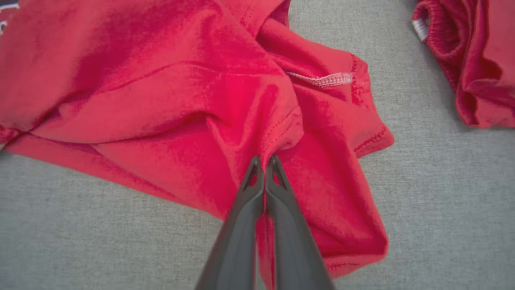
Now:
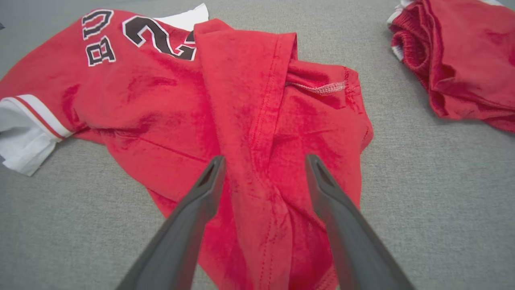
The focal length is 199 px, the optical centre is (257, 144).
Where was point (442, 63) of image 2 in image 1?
[483, 57]
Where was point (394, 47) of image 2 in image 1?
[416, 22]
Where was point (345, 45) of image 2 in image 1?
[352, 15]
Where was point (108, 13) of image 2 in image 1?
out of view
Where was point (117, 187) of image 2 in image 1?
[68, 220]
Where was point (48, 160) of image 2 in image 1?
out of view
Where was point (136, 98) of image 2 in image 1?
[69, 108]
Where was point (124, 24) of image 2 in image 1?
out of view
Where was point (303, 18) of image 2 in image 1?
out of view
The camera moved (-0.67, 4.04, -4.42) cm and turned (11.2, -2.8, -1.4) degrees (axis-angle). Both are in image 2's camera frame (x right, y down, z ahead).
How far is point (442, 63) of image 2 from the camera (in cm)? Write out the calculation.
Match in image 1: (483, 57)
Lens distortion: too large to triangulate
Depth ~ 16.4 cm
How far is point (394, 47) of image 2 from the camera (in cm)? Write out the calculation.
Match in image 1: (416, 22)
Lens distortion: too large to triangulate
Depth ~ 22.3 cm
